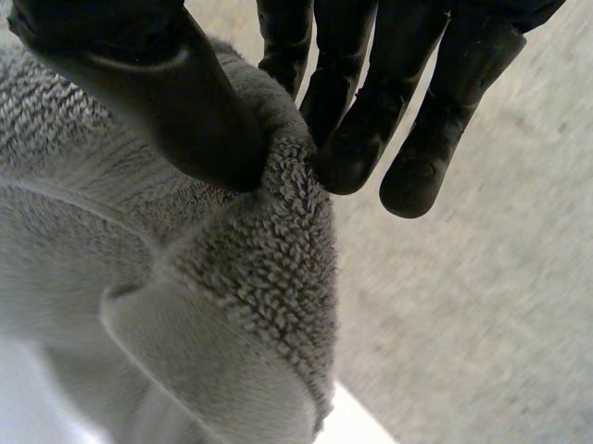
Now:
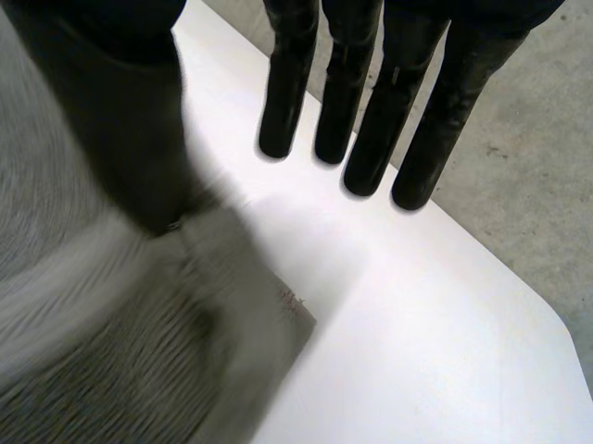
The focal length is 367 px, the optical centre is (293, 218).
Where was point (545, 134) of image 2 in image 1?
[411, 341]
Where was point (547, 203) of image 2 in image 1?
[417, 391]
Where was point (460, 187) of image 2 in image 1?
[358, 373]
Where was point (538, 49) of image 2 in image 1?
[402, 285]
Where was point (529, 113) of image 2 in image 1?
[400, 325]
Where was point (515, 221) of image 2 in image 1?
[398, 403]
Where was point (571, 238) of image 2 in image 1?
[435, 420]
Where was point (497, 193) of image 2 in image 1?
[384, 381]
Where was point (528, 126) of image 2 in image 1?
[400, 334]
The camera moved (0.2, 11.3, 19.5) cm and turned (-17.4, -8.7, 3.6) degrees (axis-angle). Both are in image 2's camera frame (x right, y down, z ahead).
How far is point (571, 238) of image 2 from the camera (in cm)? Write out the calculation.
In image 1: (435, 420)
Lens distortion: small
With the camera's turn undone = (435, 420) rotated by (17.4, 8.7, -3.6) degrees = (493, 291)
Disparity in x = 493 - 571 = -78 px
Pixels from centre = 493 - 293 = 200 px
Depth = (focal length * move right - pixels from centre * move ahead) / disparity = (367 * 0.2 - 200 * 19.5) / (-78) = (73.4 - 3900) / (-78) = -3826.6 / (-78) = 49.1 cm
